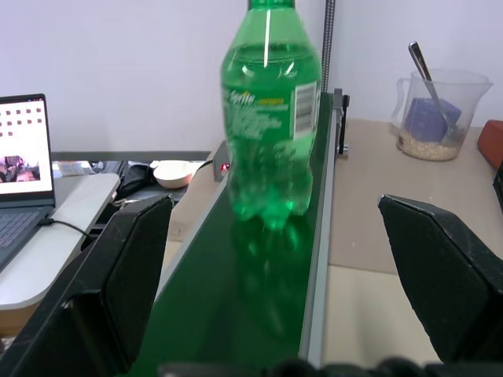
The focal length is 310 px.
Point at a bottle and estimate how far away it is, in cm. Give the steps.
Location: (271, 126)
Edges: (223, 115), (317, 115)
Size in the image = 317 - 223 = 94 px
Real size: about 6.1 cm
Depth = focal length * real size / size in the image = 310 * 6.1 / 94 = 20.1 cm
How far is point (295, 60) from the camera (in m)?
0.176
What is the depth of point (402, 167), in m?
0.458
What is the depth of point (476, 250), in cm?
6.6
